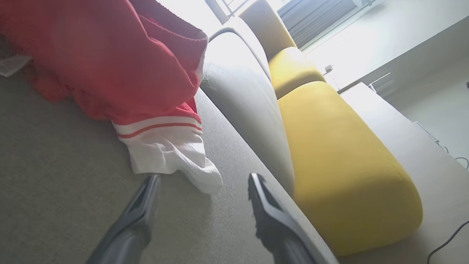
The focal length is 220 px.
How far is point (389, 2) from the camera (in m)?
2.19
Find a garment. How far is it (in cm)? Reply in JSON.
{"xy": [107, 60], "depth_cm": 16.8}
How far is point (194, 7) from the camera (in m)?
2.37
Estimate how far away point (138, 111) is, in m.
0.20
